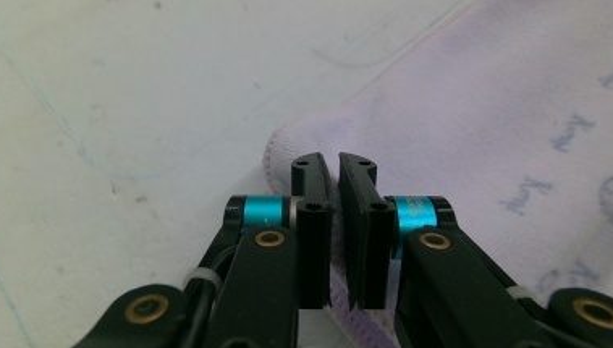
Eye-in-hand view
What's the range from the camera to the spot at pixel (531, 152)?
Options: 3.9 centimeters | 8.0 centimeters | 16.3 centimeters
16.3 centimeters
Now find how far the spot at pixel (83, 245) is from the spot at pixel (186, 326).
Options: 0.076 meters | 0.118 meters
0.118 meters
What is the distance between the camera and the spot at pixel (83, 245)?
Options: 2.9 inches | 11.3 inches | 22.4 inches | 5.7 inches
5.7 inches
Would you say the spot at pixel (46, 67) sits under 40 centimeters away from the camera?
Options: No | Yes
Yes
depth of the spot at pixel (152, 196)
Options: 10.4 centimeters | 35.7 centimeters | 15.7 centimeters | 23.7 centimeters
15.7 centimeters
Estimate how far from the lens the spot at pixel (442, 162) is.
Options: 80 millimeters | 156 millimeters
156 millimeters
